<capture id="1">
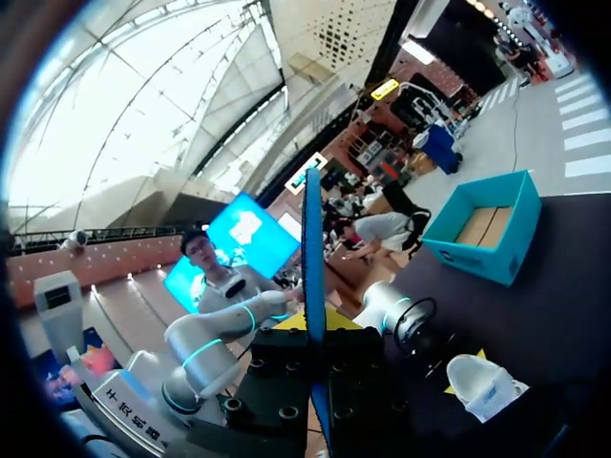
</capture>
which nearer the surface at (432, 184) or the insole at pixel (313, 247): the insole at pixel (313, 247)
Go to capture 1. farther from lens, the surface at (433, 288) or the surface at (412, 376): the surface at (433, 288)
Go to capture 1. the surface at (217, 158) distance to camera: 17 ft
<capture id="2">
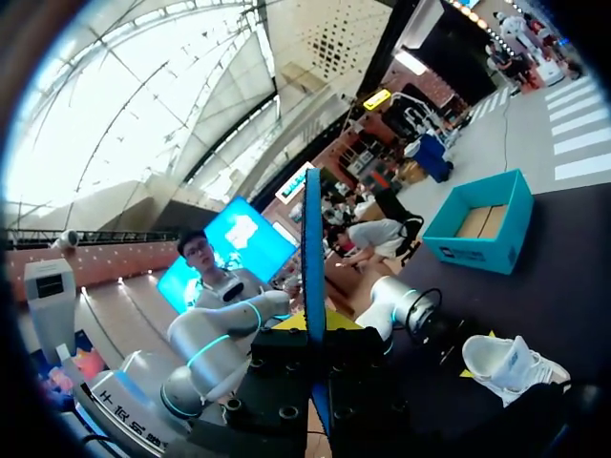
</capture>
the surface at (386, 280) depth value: 2 ft
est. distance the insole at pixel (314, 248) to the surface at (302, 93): 23 ft
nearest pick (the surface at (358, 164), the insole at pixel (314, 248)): the insole at pixel (314, 248)
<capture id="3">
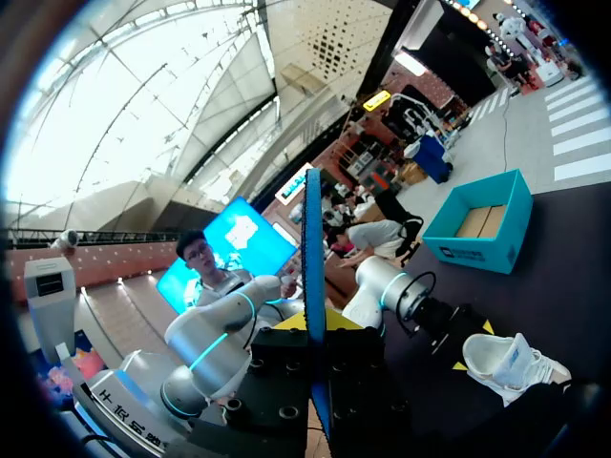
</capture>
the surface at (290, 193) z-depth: 23 ft
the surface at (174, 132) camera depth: 11 ft
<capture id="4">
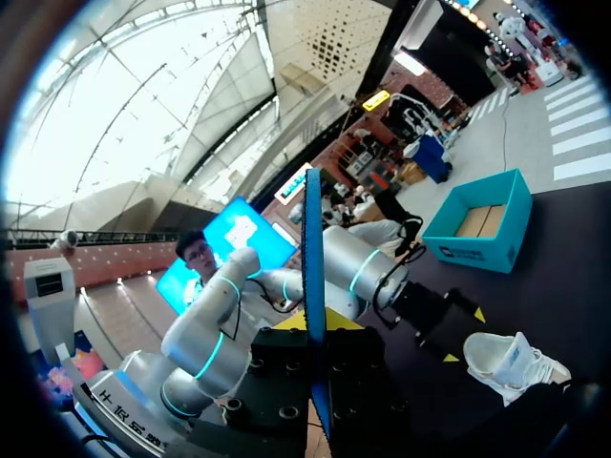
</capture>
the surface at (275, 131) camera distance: 20 ft
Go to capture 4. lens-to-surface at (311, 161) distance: 23 ft
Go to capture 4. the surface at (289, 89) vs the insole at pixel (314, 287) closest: the insole at pixel (314, 287)
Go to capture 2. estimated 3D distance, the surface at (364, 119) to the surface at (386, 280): 23 ft
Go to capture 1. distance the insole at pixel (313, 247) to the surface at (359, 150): 24 ft
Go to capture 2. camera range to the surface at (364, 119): 20 ft
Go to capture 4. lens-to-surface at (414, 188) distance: 14 ft
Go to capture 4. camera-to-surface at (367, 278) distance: 1 ft
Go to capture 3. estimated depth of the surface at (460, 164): 9 ft
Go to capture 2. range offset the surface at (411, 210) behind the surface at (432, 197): 2 ft
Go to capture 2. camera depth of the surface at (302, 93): 18 ft
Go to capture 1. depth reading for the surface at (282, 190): 23 ft
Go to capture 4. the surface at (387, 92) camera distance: 17 ft
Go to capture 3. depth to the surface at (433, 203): 10 ft
